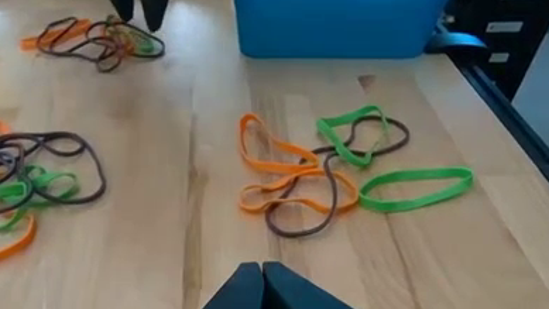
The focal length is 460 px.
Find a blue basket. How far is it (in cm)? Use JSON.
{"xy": [332, 4], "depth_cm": 37.9}
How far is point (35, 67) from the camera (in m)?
0.425
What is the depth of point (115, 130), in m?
0.346
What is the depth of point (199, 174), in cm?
30.8
